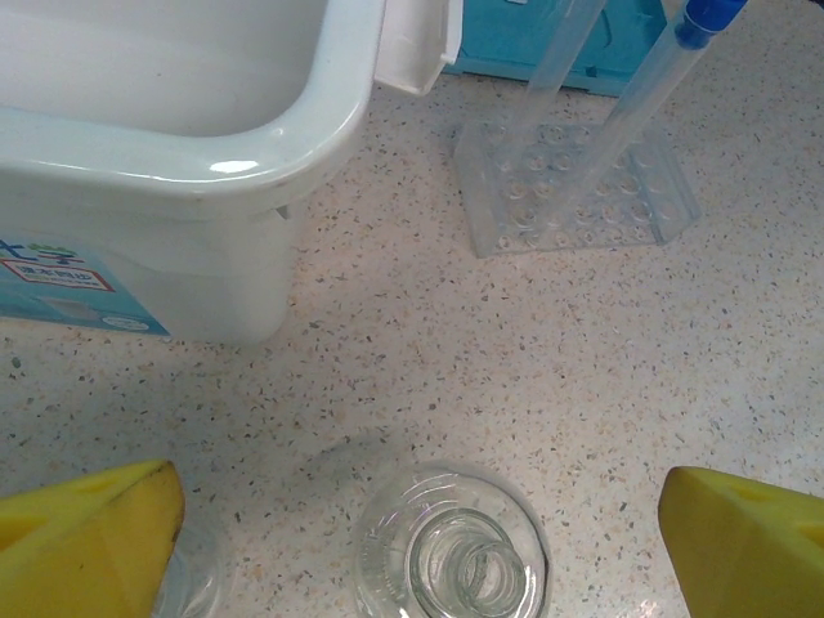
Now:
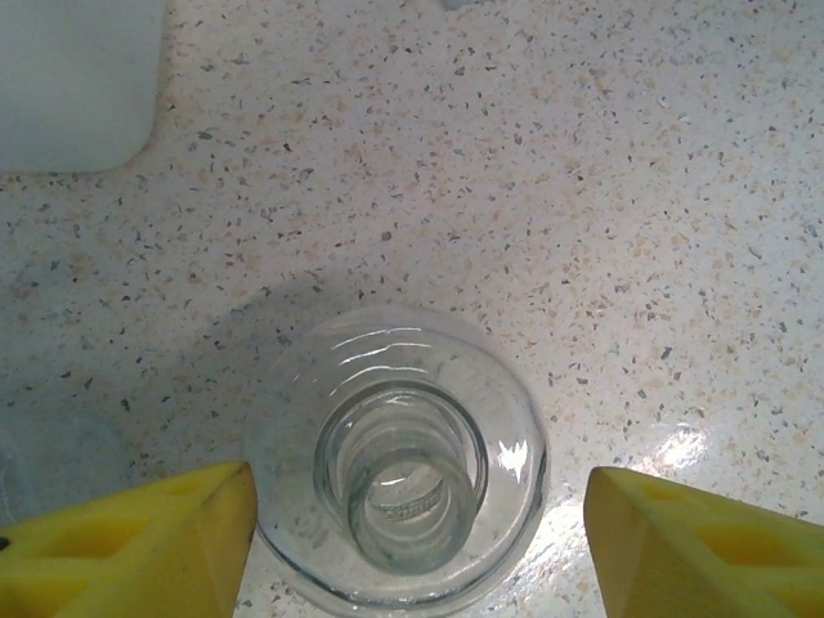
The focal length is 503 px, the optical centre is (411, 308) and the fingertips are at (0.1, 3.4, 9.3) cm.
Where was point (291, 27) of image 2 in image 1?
[377, 259]
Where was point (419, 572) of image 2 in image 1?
out of view
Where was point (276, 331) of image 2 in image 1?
[352, 469]
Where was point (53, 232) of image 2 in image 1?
[202, 383]
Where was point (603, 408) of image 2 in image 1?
[580, 546]
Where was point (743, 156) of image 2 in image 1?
[668, 370]
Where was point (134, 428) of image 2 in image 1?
[242, 536]
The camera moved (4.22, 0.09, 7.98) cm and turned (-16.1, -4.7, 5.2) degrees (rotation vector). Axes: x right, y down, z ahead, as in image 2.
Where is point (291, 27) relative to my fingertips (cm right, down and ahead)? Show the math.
Same point in image 1: (377, 259)
Lens distortion: small
Without the rotation = (377, 259) rotated by (16.1, 4.7, -5.2) degrees = (406, 110)
Disparity in x = 406 − 291 = 115 px
Pixels from centre = 406 − 411 = -5 px
Depth = (focal length × move right − pixels from centre × move ahead) / disparity = (503 × 4.22 − (-5) × 7.98) / 115 = (2122.66 − (-39.9)) / 115 = 2162.56 / 115 = 18.8 cm
Right of the camera ≈ -4.6 cm
Down from the camera ≈ -10.6 cm
Offset = (right, down, depth) − fingertips = (-4.6, -10.6, 18.8) − (0.1, 3.4, 9.3) = (-4.7, -14.0, 9.5) cm
Would closing now pinch that exact spot? no
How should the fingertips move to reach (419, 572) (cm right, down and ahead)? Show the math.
Same point in image 1: out of view, so can't triangulate
Depth ≈ 8.0 cm
Right of the camera = (x − centre x) × depth / focal length = (419 − 411) × 8.0 / 503 = 0.1 cm
Down from the camera = (y − centre y) × depth / focal length = (572 − 308) × 8.0 / 503 = 4.2 cm
Offset = (right, down, depth) − fingertips = (0.1, 4.2, 8.0) − (0.1, 3.4, 9.3) = (0.0, 0.8, -1.3) cm
Would closing now pinch that exact spot? yes
